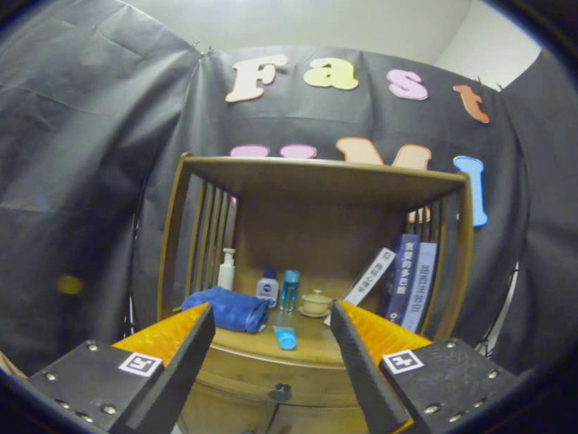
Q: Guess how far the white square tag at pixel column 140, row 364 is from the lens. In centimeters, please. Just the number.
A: 5.6
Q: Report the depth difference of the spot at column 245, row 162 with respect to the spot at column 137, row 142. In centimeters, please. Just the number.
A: -26.3
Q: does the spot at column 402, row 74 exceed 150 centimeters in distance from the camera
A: no
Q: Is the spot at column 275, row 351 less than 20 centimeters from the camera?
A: no
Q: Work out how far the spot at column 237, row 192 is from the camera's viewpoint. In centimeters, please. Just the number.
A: 63.5
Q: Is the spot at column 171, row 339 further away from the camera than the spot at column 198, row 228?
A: no
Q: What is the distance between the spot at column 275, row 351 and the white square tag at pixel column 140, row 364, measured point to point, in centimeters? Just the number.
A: 35.6
